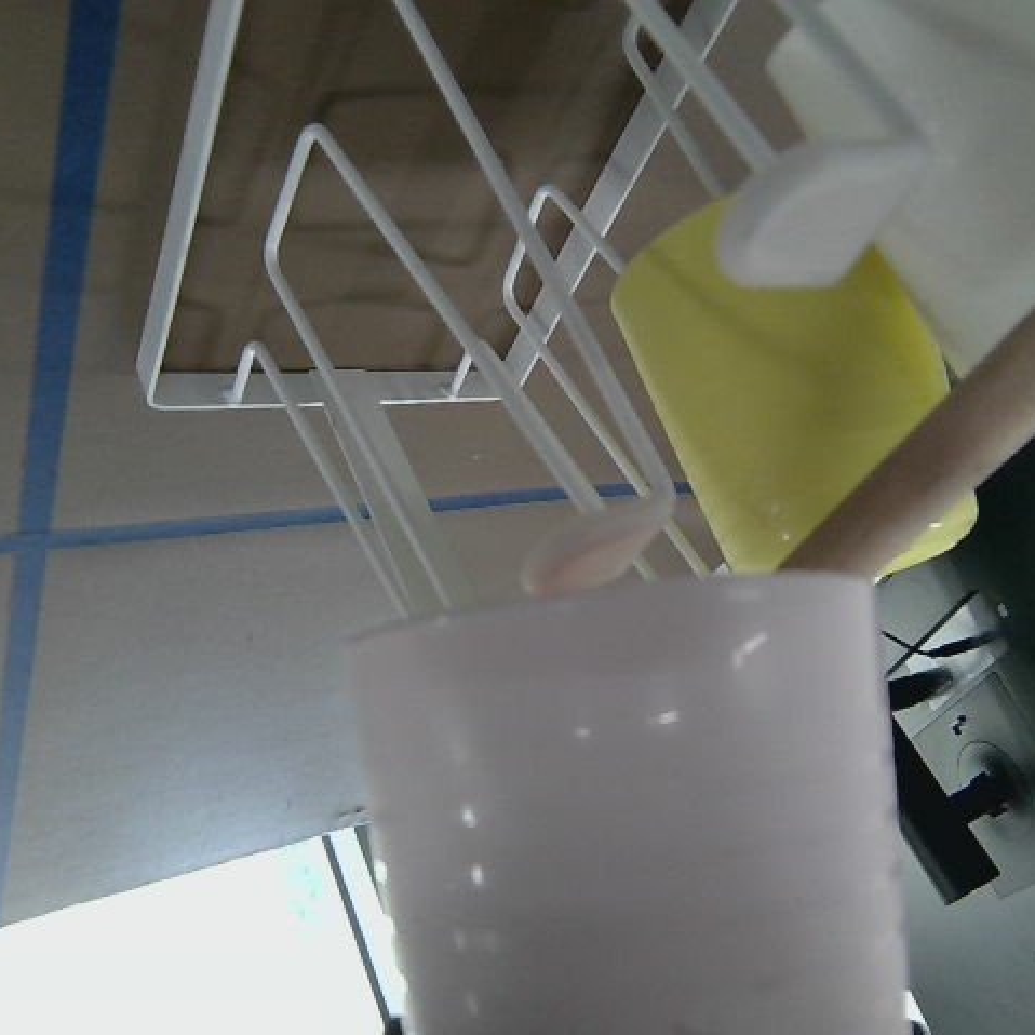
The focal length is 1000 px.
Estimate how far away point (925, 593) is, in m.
0.692
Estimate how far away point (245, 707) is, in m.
0.512
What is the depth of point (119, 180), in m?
0.247
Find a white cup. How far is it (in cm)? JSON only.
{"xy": [634, 781], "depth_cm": 9.0}
